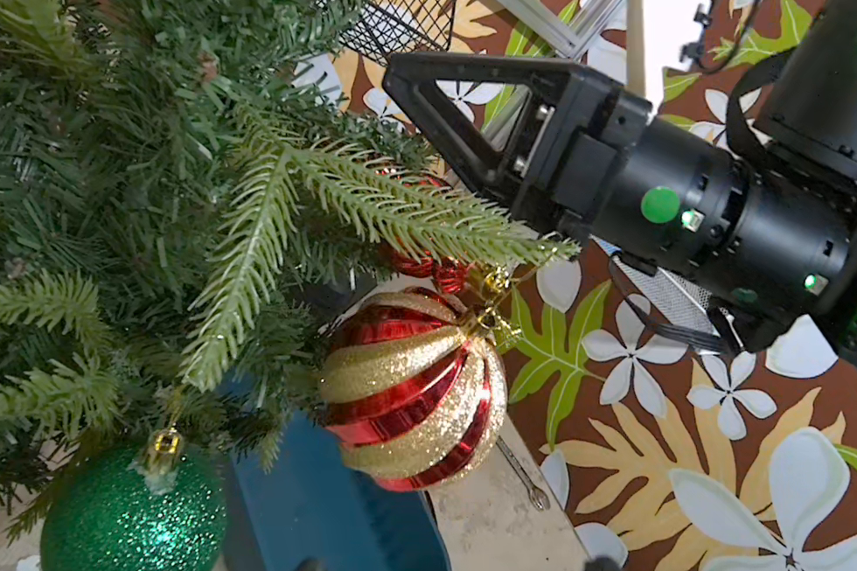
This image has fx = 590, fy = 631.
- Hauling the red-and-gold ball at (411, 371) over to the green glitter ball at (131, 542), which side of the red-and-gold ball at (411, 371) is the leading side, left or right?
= left
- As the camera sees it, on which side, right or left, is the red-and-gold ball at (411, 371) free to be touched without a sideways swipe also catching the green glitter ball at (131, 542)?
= right
